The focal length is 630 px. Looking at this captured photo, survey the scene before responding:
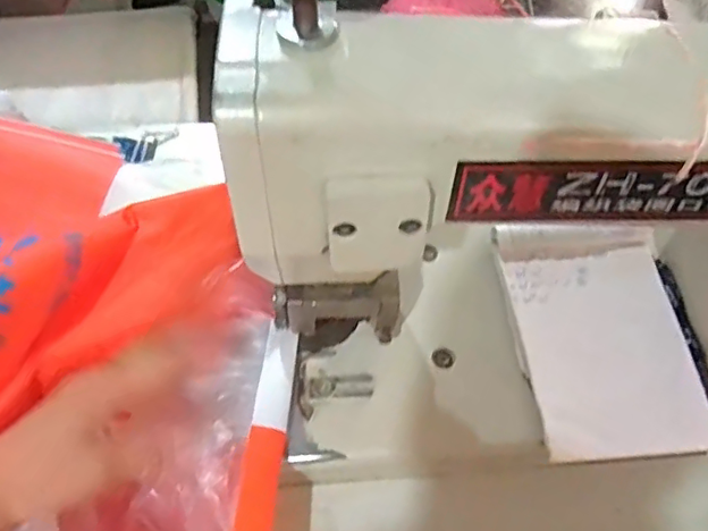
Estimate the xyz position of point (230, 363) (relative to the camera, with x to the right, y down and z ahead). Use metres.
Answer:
(-0.089, 0.071, 0.465)

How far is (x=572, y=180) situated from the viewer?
31.2 centimetres

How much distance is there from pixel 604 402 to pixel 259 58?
33.2 cm

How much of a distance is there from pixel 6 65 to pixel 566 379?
4.959ft

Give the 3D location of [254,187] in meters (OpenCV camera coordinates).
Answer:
(-0.048, -0.037, 0.308)

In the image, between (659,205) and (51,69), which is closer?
(659,205)

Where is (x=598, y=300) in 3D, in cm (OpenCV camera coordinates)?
(19.5, 2.8, 49.4)

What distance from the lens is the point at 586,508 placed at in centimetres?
46.7

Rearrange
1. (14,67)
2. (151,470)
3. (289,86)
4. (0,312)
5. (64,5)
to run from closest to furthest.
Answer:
(289,86)
(0,312)
(151,470)
(14,67)
(64,5)

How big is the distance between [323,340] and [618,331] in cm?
22.8

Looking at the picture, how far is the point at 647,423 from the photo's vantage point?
43.4 cm

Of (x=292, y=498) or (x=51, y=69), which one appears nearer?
(x=292, y=498)

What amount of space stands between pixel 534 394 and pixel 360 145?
0.25 meters

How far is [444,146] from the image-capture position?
0.954 ft

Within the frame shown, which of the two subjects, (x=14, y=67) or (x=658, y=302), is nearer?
(x=658, y=302)

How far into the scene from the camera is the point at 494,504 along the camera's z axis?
46.8cm

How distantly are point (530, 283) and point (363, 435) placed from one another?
181 millimetres

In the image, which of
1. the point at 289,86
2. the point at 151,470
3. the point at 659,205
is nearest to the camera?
the point at 289,86

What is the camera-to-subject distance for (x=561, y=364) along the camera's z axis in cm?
46.2

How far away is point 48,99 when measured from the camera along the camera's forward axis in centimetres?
133.2

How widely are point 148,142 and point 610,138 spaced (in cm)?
48.7

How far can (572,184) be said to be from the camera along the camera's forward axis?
0.32 m

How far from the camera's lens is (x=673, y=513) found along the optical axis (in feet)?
1.50
